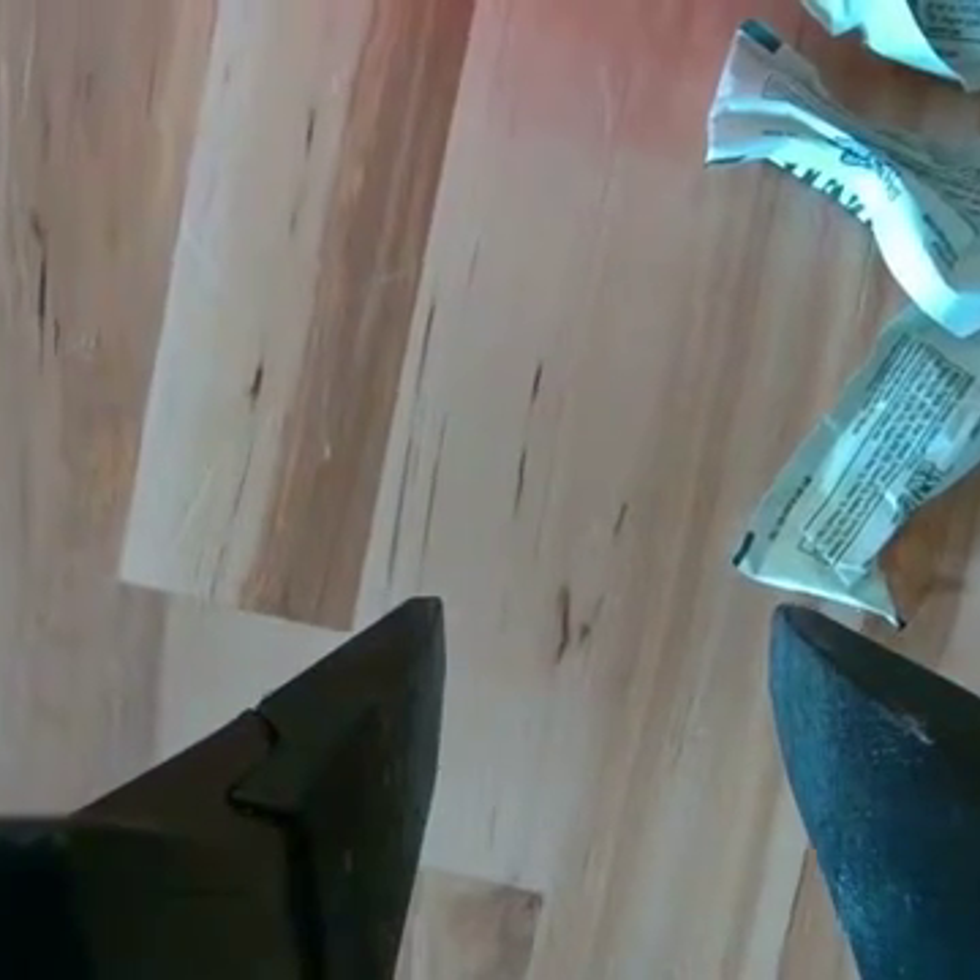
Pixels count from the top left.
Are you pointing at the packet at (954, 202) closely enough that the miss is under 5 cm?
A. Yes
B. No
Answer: B
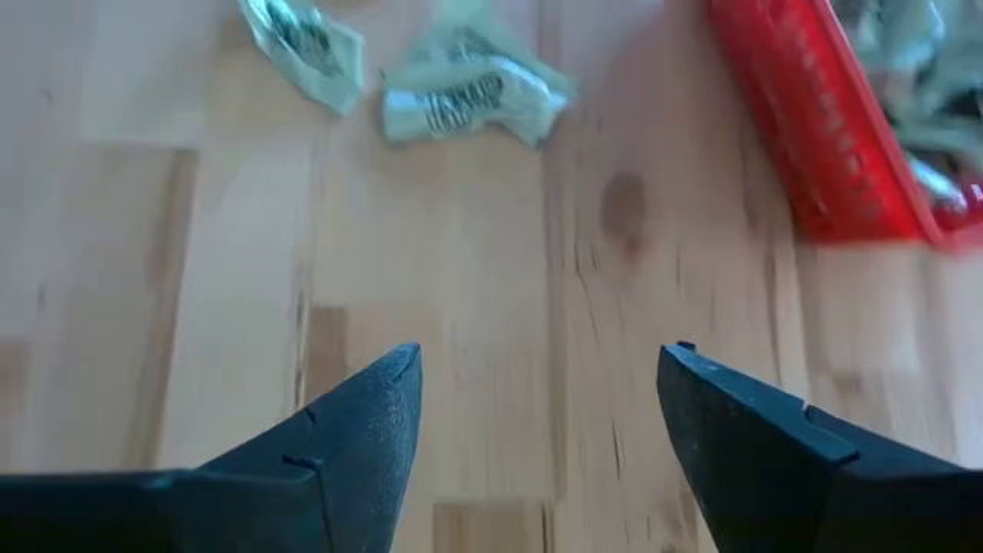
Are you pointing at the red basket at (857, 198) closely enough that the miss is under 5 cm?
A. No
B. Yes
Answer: A
